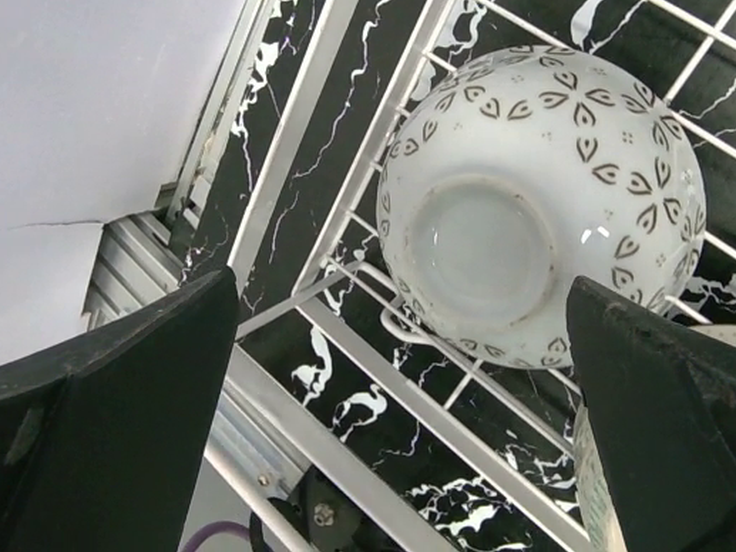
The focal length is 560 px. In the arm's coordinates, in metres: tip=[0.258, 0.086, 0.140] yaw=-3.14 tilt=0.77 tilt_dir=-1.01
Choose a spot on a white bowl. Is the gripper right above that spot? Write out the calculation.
White bowl: at (538, 172)
Spot straight below the gripper: (434, 263)
Error right in the image ≈ 0.029 m
Error up in the image ≈ 0.029 m
Image right, in the arm's axes = (cos(yaw), sin(yaw)) = (cos(-3.14), sin(-3.14)) = (-1.000, -0.002)
Image up, in the arm's axes = (-sin(yaw), cos(yaw)) = (0.002, -1.000)
Move = error right · image right + error up · image up = 0.029 · (-1.000, -0.002) + 0.029 · (0.002, -1.000) = (-0.029, -0.029) m
New position = tip + move = (0.258, 0.086) + (-0.029, -0.029) = (0.229, 0.057) m
Length of the move = √((-0.029)² + (-0.029)²) = 0.041 m
Lined up (within 0.02 m)? 0.041 ≥ 0.02, so no
